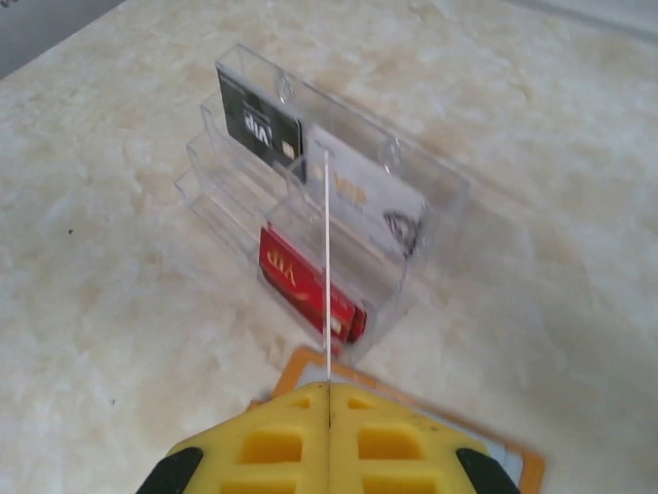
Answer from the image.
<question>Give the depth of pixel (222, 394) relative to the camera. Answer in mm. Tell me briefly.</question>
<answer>266 mm.</answer>
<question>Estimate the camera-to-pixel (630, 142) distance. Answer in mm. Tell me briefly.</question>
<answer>322 mm, roughly.</answer>
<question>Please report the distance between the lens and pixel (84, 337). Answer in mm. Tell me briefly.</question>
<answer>Its depth is about 300 mm.</answer>
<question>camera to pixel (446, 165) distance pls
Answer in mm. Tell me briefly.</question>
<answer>It's 334 mm away.</answer>
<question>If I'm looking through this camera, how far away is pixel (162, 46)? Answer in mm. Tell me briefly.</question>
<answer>Its depth is about 472 mm.</answer>
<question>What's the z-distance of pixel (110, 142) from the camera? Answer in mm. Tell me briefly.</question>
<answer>402 mm or so.</answer>
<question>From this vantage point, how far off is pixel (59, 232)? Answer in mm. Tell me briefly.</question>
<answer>353 mm.</answer>
